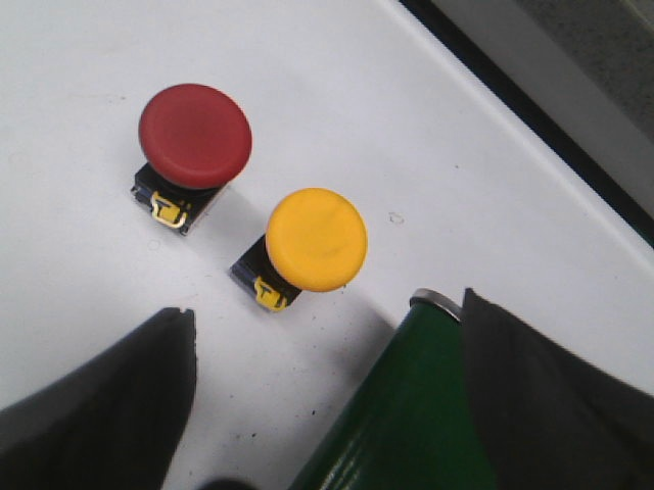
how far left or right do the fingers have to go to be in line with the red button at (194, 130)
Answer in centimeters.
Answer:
left: 4.5 centimeters
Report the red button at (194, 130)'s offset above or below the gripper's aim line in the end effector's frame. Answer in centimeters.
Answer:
up: 4.1 centimeters
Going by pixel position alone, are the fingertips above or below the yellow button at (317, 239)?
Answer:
below
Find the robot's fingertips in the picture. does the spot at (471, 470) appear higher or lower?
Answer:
lower
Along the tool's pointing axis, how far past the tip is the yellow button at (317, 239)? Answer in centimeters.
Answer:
6.9 centimeters
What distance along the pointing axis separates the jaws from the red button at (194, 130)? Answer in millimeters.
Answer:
78 millimeters
